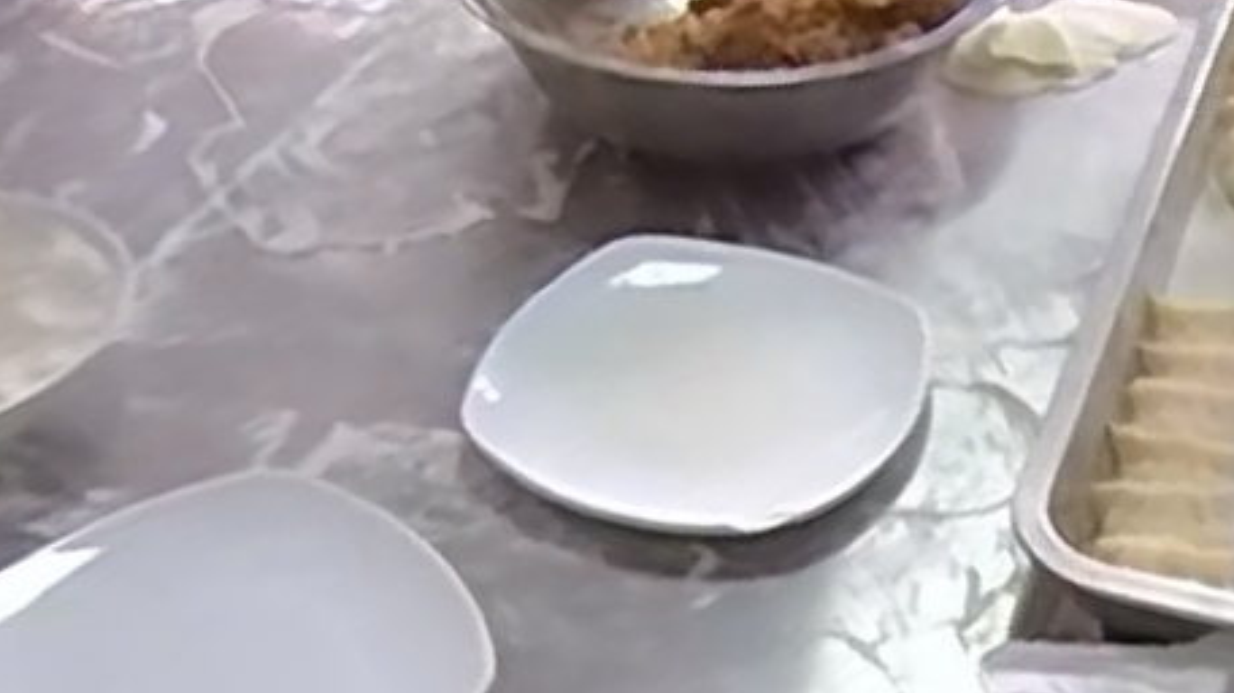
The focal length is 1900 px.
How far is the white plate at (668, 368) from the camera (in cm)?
79.8
